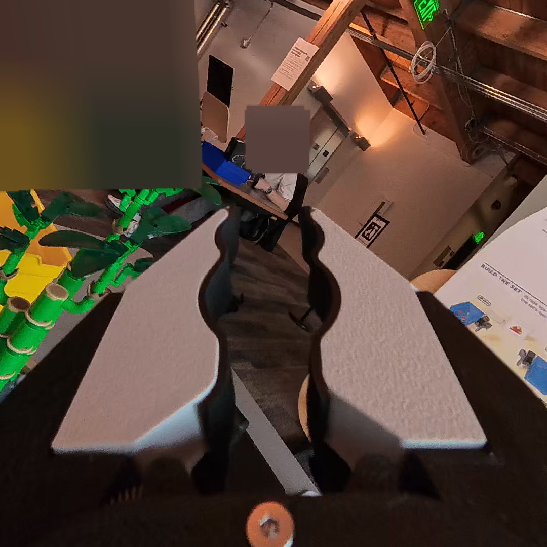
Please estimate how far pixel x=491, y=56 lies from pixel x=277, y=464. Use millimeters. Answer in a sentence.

I get 5672mm.

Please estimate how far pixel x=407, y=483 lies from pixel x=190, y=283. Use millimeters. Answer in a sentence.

I get 59mm.

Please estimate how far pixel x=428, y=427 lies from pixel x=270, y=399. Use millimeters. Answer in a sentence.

I get 2218mm.

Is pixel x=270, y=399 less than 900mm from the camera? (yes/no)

no

